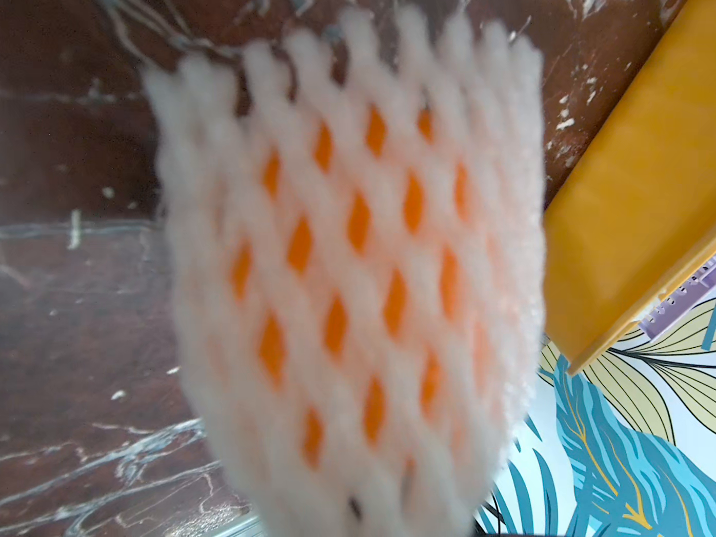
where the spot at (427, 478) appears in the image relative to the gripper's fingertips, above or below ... Below.
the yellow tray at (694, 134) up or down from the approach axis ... Up.
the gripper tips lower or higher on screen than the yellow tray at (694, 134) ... Lower.
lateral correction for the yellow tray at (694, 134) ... Right.
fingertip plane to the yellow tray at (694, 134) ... 2.8 inches.
